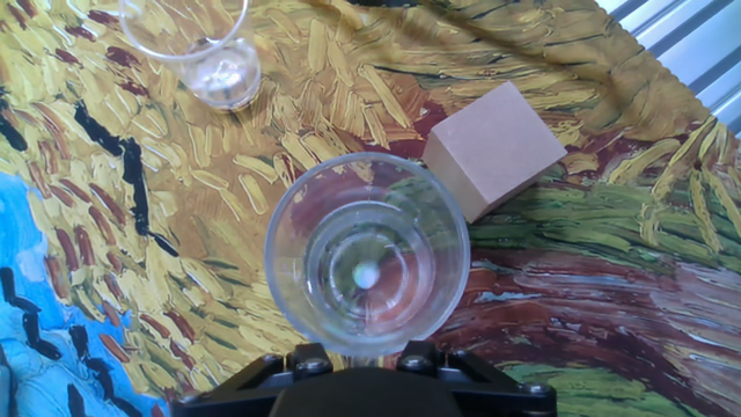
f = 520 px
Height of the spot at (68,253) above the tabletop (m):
0.00
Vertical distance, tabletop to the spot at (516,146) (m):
0.06
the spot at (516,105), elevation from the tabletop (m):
0.06
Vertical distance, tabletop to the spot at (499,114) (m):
0.06
